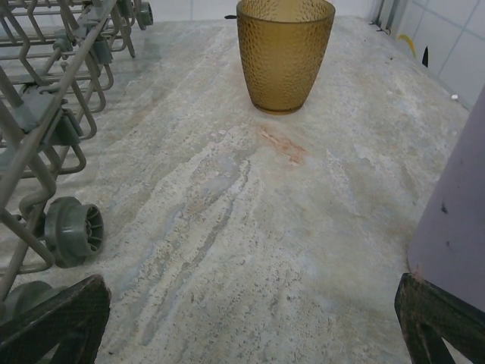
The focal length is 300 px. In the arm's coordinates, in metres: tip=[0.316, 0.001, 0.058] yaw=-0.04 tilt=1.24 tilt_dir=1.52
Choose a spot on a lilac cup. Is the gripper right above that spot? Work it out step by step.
Lilac cup: pixel (455, 228)
Where the gripper would land: (251, 343)
Gap right in the image ≈ 0.082 m
Gap up in the image ≈ 0.028 m
Image right, in the arm's axes = (cos(yaw), sin(yaw)) = (cos(-0.04), sin(-0.04)) = (0.999, -0.040)
Image up, in the arm's axes = (-sin(yaw), cos(yaw)) = (0.040, 0.999)
Move = gap right × image right + gap up × image up = 0.082 × (0.999, -0.040) + 0.028 × (0.040, 0.999) = (0.083, 0.025) m
Goal = tip + move = (0.316, 0.001) + (0.083, 0.025) = (0.399, 0.026) m
Length of the move = √(0.083² + 0.025²) = 0.087 m
Lined up (within 0.02 m)? 0.087 ≥ 0.02, so no
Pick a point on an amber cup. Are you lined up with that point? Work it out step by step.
Amber cup: pixel (285, 53)
Where the gripper would land: (251, 343)
Gap right in the image ≈ 0.026 m
Gap up in the image ≈ 0.170 m
Image right, in the arm's axes = (cos(yaw), sin(yaw)) = (cos(-0.04), sin(-0.04)) = (0.999, -0.040)
Image up, in the arm's axes = (-sin(yaw), cos(yaw)) = (0.040, 0.999)
Move = gap right × image right + gap up × image up = 0.026 × (0.999, -0.040) + 0.170 × (0.040, 0.999) = (0.033, 0.169) m
Goal = tip + move = (0.316, 0.001) + (0.033, 0.169) = (0.349, 0.170) m
Length of the move = √(0.033² + 0.169²) = 0.172 m
Lined up (within 0.02 m)? 0.172 ≥ 0.02, so no
